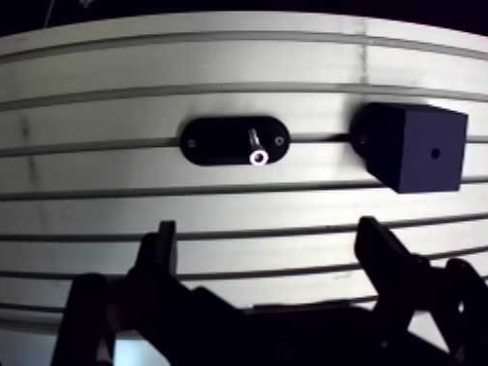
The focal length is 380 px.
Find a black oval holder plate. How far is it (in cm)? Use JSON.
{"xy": [214, 137], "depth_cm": 34.2}
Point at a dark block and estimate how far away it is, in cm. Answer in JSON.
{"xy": [408, 136], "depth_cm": 28.4}
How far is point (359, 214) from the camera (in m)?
0.381
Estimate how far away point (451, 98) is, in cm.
34.1
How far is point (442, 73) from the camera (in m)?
0.331
